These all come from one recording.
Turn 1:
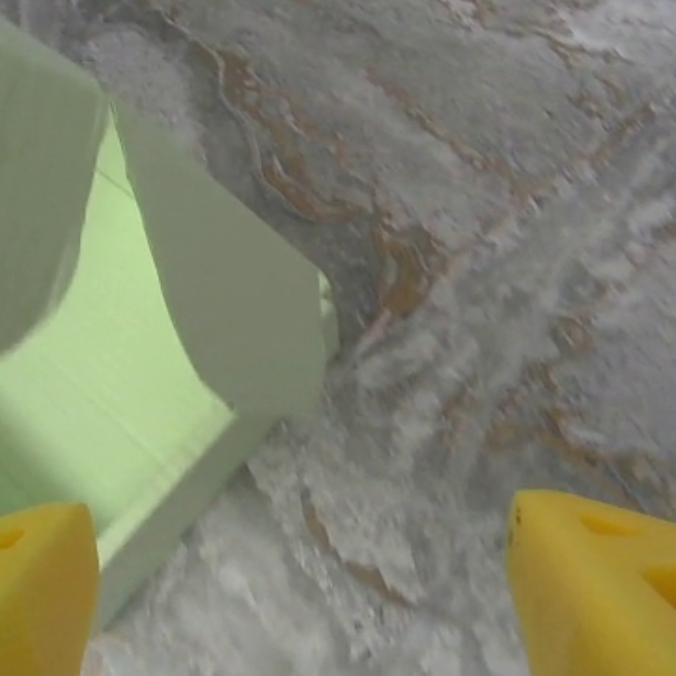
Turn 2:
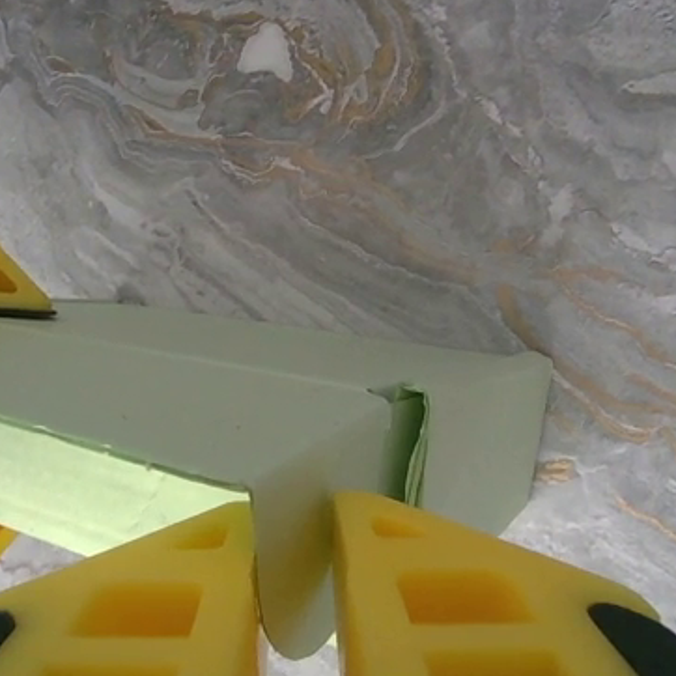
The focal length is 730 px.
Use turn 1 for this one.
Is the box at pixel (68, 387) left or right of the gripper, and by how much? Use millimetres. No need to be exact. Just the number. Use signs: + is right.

-69

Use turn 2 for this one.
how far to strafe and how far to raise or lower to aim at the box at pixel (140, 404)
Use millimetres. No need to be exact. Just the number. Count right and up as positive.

(-23, 8)

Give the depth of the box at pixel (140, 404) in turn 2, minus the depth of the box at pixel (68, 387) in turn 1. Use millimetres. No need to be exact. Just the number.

-116

